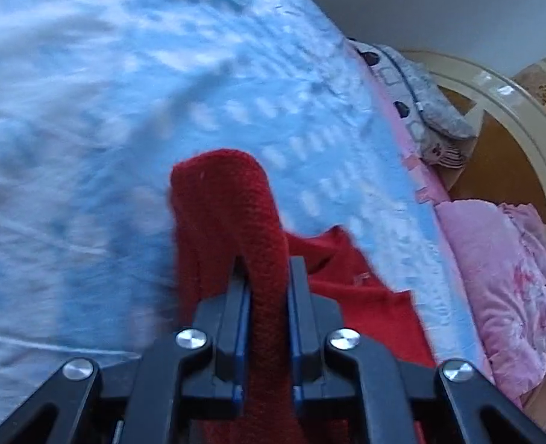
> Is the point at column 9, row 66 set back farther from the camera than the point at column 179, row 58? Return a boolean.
False
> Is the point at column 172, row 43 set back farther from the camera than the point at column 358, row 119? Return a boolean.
False
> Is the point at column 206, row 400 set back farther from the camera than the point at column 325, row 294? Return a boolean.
False
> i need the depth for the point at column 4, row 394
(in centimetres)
Approximately 9.8cm.
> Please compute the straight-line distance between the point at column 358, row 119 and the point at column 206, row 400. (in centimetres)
Close to 68.6cm.
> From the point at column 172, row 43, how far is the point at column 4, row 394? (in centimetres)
Best guess: 28.7cm.
